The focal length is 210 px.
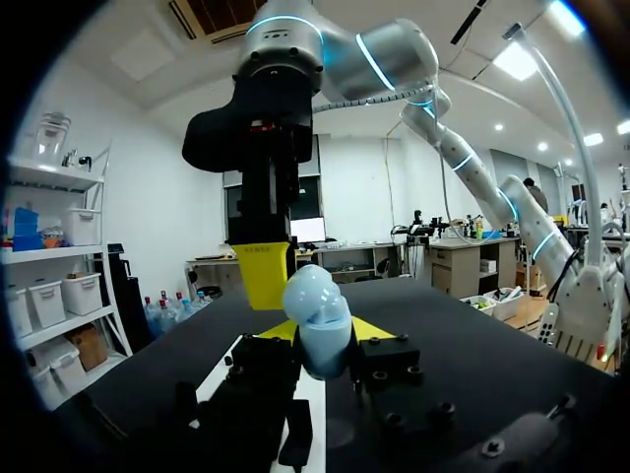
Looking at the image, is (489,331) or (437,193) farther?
(437,193)

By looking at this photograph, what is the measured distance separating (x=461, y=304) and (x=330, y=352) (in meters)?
0.435

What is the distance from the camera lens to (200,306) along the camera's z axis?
1.475 m

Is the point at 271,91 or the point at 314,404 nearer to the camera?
the point at 271,91

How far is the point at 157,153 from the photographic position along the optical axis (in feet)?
5.589

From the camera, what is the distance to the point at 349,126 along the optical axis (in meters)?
2.684

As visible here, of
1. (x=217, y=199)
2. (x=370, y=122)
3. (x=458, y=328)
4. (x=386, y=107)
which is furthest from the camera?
(x=217, y=199)

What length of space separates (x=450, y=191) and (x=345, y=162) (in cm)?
177.9

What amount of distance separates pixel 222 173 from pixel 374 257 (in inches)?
107.57

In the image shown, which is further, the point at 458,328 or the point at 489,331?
the point at 458,328

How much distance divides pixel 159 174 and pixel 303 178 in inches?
82.47

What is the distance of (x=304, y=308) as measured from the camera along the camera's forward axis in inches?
3.43

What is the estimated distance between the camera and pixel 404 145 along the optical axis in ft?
9.558

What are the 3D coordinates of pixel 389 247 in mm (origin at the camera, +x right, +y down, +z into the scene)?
(809, 91, 2503)

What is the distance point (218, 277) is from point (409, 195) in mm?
3165

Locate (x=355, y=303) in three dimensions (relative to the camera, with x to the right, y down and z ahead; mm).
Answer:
(81, 161, 514)

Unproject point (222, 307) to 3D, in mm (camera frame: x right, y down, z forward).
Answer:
(-290, 193, 520)

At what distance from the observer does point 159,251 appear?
5.935 ft

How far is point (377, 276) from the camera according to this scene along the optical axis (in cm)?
215.6

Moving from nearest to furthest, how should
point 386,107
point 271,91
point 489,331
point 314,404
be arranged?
point 271,91 < point 314,404 < point 489,331 < point 386,107

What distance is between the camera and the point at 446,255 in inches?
61.50

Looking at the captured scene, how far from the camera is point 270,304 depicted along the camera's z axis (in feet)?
0.335

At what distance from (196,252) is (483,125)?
470.0 cm
